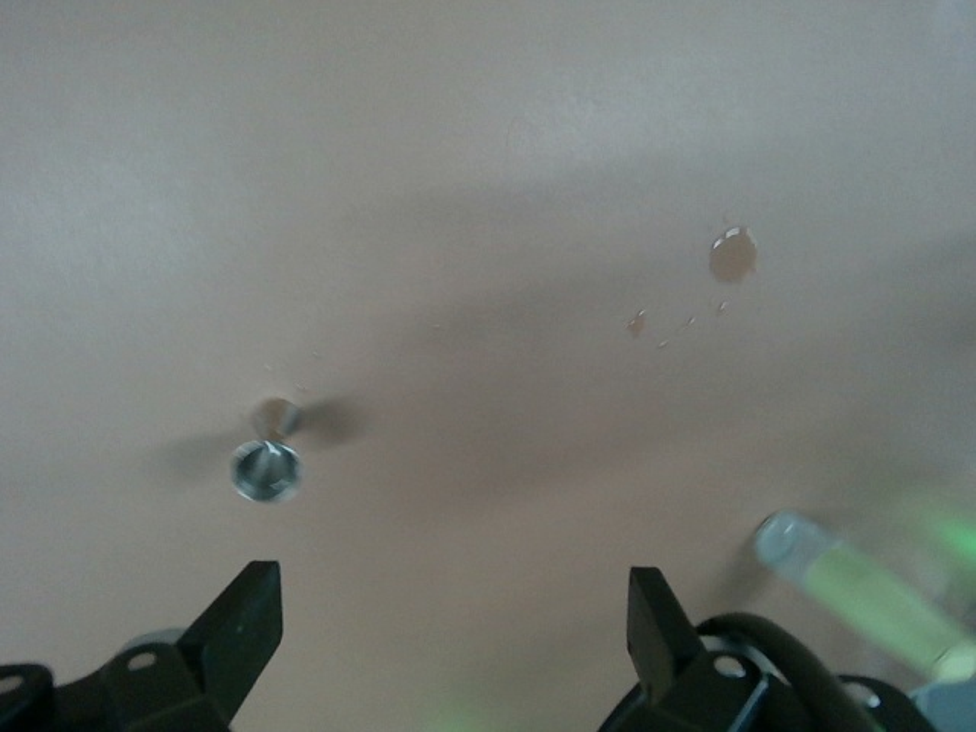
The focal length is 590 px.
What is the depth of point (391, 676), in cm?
64.1
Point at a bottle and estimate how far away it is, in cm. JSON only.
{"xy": [842, 578], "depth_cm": 63.4}
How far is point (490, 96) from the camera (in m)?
0.517
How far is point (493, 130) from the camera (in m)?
0.525
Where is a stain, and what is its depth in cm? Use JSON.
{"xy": [734, 255], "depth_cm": 63.3}
